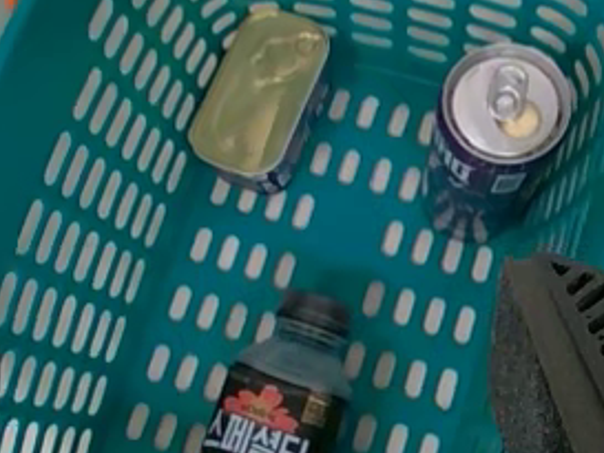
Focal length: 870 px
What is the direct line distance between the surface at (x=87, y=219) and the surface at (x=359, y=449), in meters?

It's about 0.197 m.

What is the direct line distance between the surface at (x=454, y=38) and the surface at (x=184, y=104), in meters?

It's about 0.157 m.

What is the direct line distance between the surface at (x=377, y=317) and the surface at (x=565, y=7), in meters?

It's about 0.200 m.

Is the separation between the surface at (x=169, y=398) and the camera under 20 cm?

no

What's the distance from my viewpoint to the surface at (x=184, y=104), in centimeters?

49.1 cm, roughly.

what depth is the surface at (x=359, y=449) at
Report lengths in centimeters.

48.6 cm.

